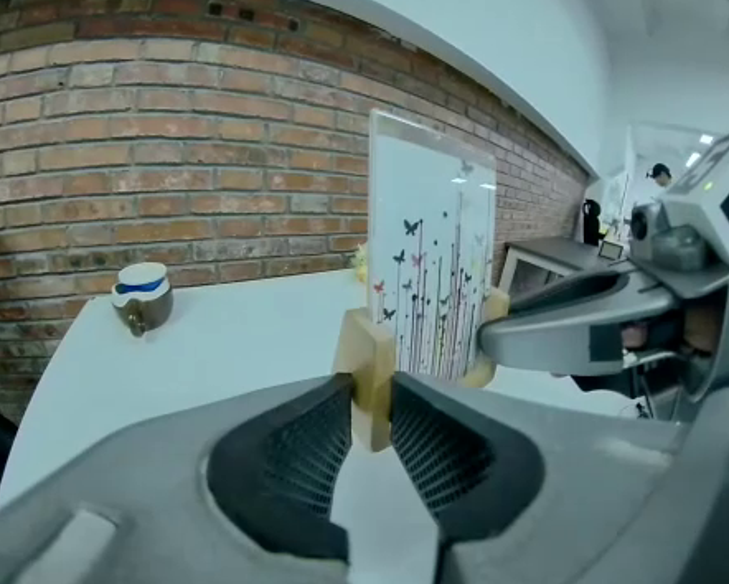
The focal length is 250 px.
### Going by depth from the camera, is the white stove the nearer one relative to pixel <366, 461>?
I can't spot any white stove.

